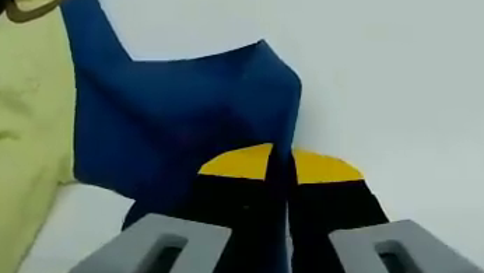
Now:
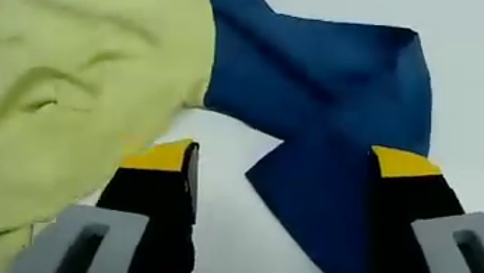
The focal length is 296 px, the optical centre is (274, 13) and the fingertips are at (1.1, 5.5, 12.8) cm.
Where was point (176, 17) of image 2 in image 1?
[45, 82]
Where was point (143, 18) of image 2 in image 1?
[20, 89]
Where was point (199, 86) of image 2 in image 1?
[67, 160]
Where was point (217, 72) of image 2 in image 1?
[79, 141]
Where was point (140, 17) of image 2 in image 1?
[18, 88]
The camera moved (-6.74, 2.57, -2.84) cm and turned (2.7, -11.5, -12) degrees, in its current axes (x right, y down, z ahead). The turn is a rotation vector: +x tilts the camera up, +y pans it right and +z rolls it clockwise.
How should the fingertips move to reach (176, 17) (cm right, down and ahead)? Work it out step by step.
In image 1: (45, 82)
Lens distortion: too large to triangulate
Estimated depth ≈ 23.2 cm
Right of the camera ≈ -7.9 cm
Down from the camera ≈ 0.3 cm
Offset = (right, down, depth) - fingertips = (-7.9, 0.3, 23.2) - (1.1, 5.5, 12.8) = (-9.0, -5.2, 10.4) cm
Is that point where the fingertips would close? no
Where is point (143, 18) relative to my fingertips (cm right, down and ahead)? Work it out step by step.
In image 1: (20, 89)
Lens distortion: too large to triangulate
Estimated depth ≈ 23.3 cm
Right of the camera ≈ -11.1 cm
Down from the camera ≈ 0.4 cm
Offset = (right, down, depth) - fingertips = (-11.1, 0.4, 23.3) - (1.1, 5.5, 12.8) = (-12.2, -5.1, 10.5) cm
Is that point where the fingertips would close? no
